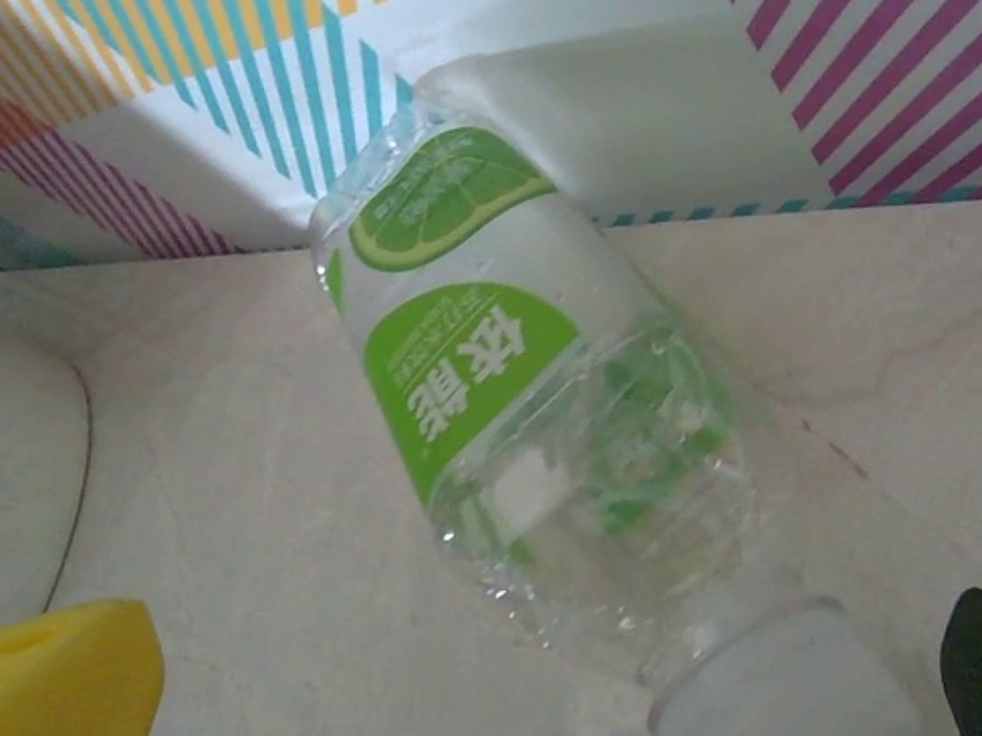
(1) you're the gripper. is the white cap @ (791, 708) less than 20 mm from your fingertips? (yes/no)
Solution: no
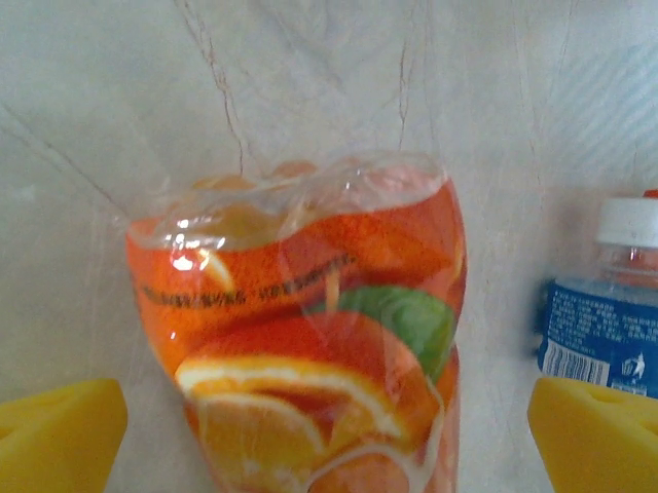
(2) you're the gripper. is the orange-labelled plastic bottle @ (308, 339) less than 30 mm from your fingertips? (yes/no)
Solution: no
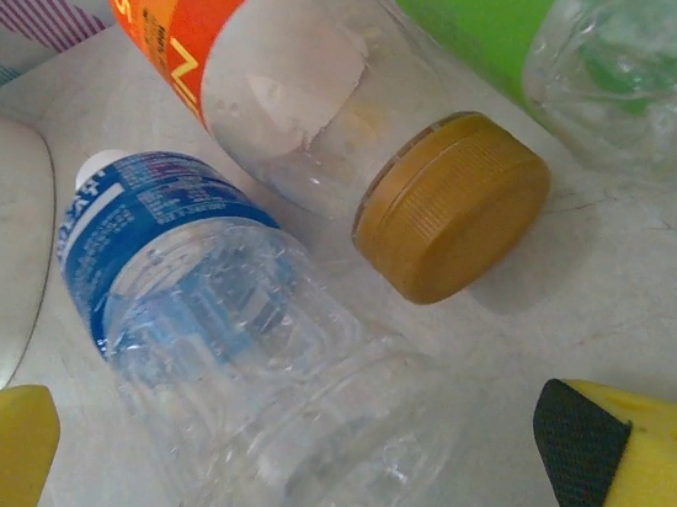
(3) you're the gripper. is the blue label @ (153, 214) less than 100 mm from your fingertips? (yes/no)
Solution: yes
